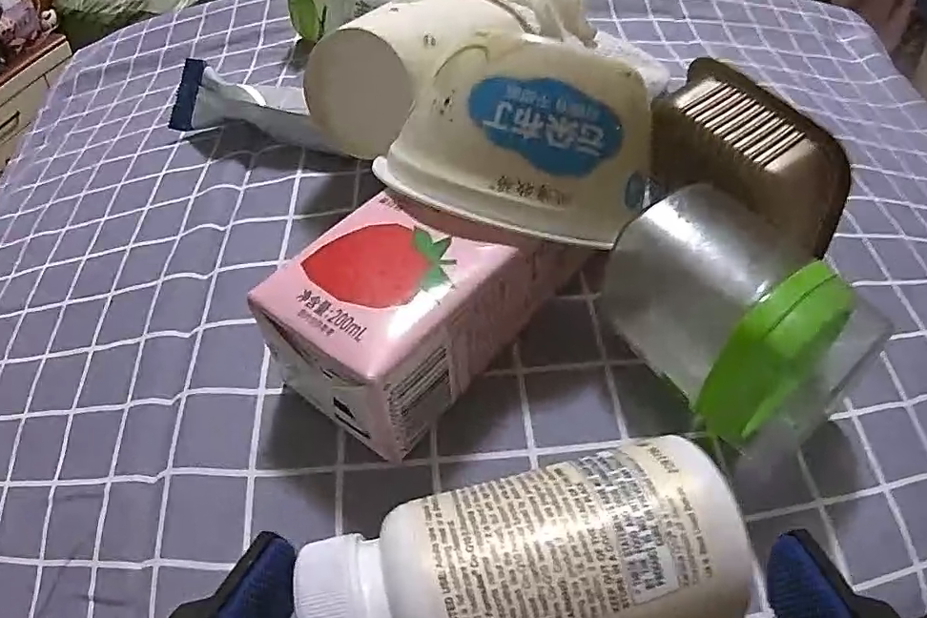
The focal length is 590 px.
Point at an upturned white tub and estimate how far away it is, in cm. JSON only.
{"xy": [531, 144], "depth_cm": 14.7}
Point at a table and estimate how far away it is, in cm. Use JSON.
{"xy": [54, 344], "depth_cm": 17.7}
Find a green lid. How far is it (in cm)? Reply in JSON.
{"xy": [775, 355], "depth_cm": 12.9}
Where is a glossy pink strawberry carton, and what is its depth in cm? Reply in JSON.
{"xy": [398, 316], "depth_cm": 13.4}
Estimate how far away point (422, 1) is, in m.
0.209
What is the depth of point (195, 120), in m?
0.248
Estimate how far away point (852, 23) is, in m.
0.355
